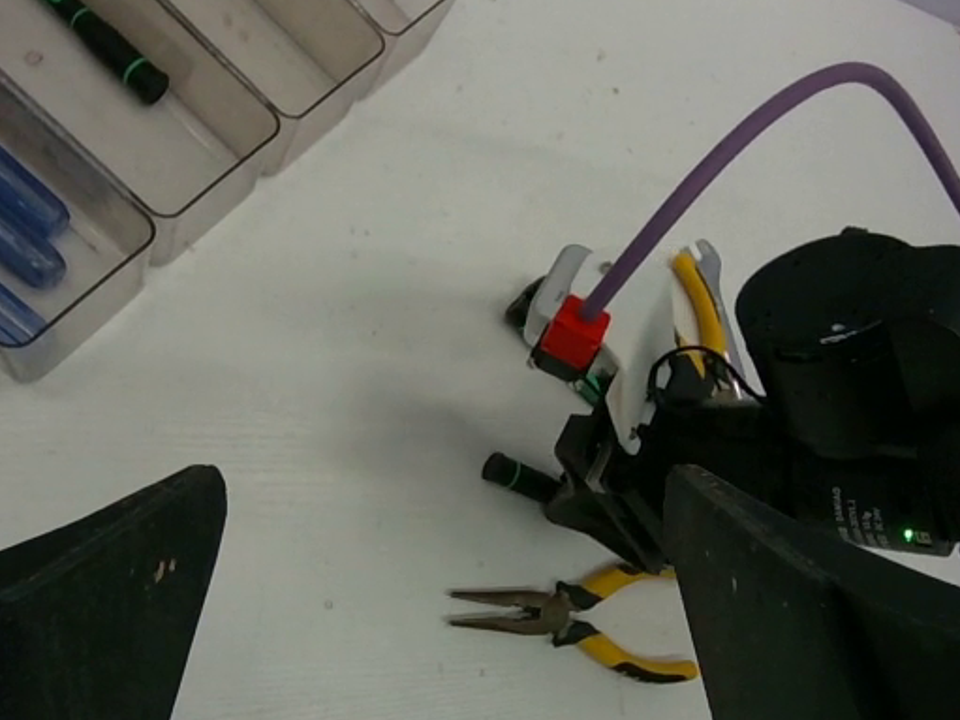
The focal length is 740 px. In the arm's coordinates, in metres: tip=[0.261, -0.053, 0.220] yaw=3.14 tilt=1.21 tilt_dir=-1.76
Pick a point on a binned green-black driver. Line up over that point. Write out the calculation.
Binned green-black driver: pixel (83, 23)
Going straight down, the gripper lands at: (247, 556)
Gap right in the image ≈ -0.101 m
Gap up in the image ≈ 0.248 m
Image right, in the arm's axes = (cos(yaw), sin(yaw)) = (cos(3.14), sin(3.14)) = (-1.000, 0.002)
Image up, in the arm's axes = (-sin(yaw), cos(yaw)) = (-0.002, -1.000)
Move = gap right × image right + gap up × image up = -0.101 × (-1.000, 0.002) + 0.248 × (-0.002, -1.000) = (0.101, -0.248) m
Goal = tip + move = (0.261, -0.053) + (0.101, -0.248) = (0.362, -0.301) m
Distance to move = √(0.101² + (-0.248)²) = 0.268 m
Already lined up (within 0.02 m)? 0.268 ≥ 0.02, so no
